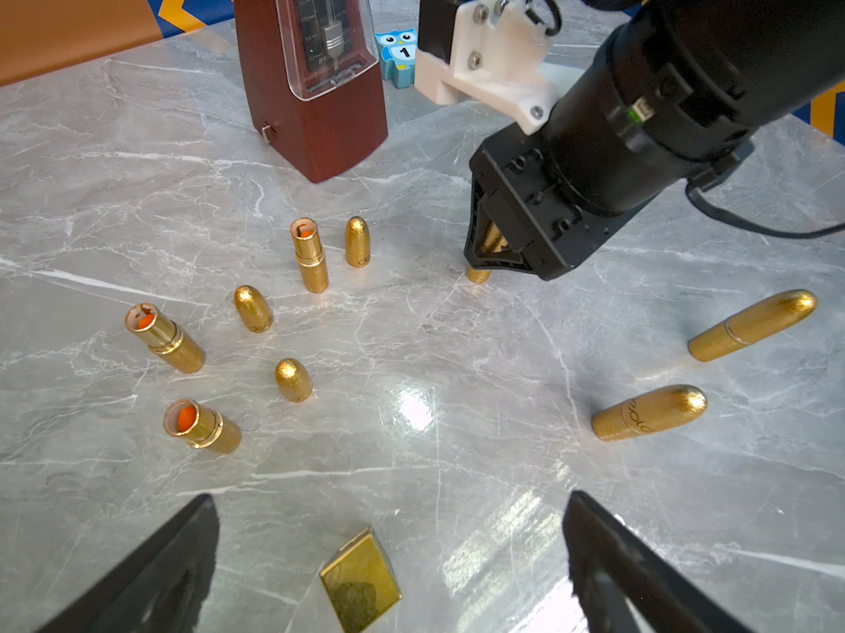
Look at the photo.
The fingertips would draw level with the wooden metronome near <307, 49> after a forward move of 23.5cm.
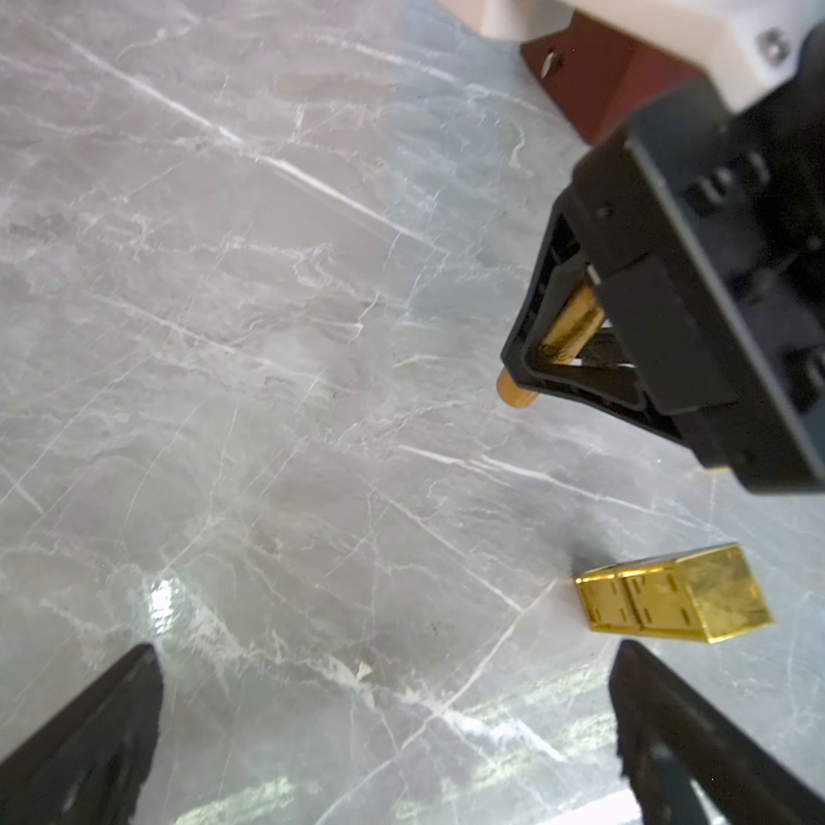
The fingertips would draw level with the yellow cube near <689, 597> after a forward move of 3.6cm.
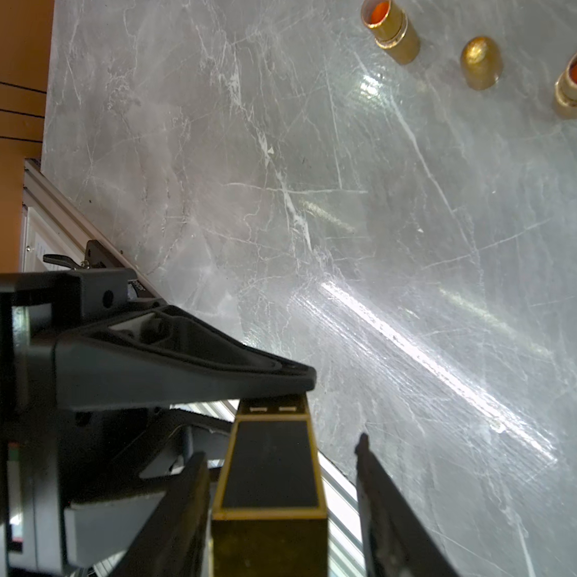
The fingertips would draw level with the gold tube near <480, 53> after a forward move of 14.0cm.
